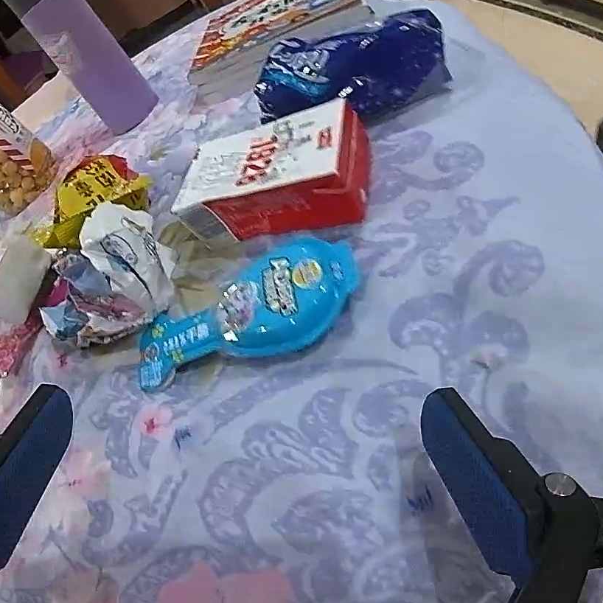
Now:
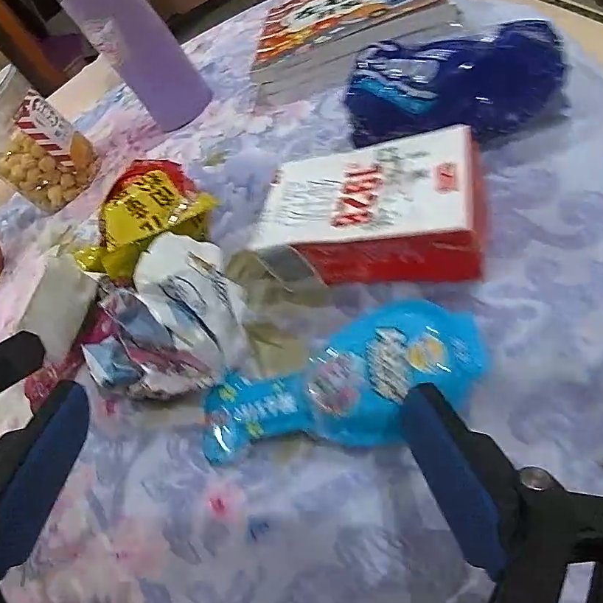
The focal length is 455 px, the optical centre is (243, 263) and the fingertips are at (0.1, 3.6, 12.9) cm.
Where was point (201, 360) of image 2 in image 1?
[135, 303]
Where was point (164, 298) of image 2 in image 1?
[104, 254]
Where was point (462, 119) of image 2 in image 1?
[353, 97]
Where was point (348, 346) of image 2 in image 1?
[248, 278]
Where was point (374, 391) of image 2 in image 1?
[267, 308]
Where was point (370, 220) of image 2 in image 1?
[264, 177]
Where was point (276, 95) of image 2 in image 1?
[211, 95]
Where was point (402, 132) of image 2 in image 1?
[302, 112]
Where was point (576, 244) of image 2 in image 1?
[445, 185]
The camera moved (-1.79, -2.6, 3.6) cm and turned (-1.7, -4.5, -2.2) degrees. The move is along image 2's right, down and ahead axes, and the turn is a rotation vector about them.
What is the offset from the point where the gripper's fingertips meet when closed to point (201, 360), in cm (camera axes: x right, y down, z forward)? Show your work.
In image 1: (135, 303)
Lens distortion: small
With the camera's turn undone = (135, 303) rotated by (1.7, 4.5, 2.2) degrees = (171, 285)
Shift in y = 285 − 360 = -75 px
Pixels from centre = 285 − 263 = 22 px
Depth = (focal length × move down − pixels from centre × move ahead) ÷ shift = (455 × (-2.6) − 22 × 3.6) ÷ (-75) = (-1183 − 79.2) ÷ (-75) = -1262.2 ÷ (-75) = 16.8 cm
Right of the camera = (x − centre x) × depth ÷ focal length = (201 − 243) × 16.8 ÷ 455 = -1.6 cm
Down from the camera = (y − centre y) × depth ÷ focal length = (360 − 263) × 16.8 ÷ 455 = 3.6 cm
Offset = (right, down, depth) − fingertips = (-1.6, 3.6, 16.8) − (0.1, 3.6, 12.9) = (-1.7, 0.0, 3.9) cm
If I closed now, would that point be between the fingertips? no
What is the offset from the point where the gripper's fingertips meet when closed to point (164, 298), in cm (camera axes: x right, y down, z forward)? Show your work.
In image 1: (104, 254)
Lens distortion: small
With the camera's turn undone = (104, 254) rotated by (1.7, 4.5, 2.2) degrees = (143, 236)
Shift in y = 236 − 298 = -62 px
Pixels from centre = 236 − 263 = -27 px
Depth = (focal length × move down − pixels from centre × move ahead) ÷ shift = (455 × (-2.6) − (-27) × 3.6) ÷ (-62) = (-1183 − (-97.2)) ÷ (-62) = -1085.8 ÷ (-62) = 17.5 cm
Right of the camera = (x − centre x) × depth ÷ focal length = (164 − 243) × 17.5 ÷ 455 = -3.0 cm
Down from the camera = (y − centre y) × depth ÷ focal length = (298 − 263) × 17.5 ÷ 455 = 1.3 cm
Offset = (right, down, depth) − fingertips = (-3.0, 1.3, 17.5) − (0.1, 3.6, 12.9) = (-3.1, -2.3, 4.6) cm
If I closed now, would that point be between the fingertips? no
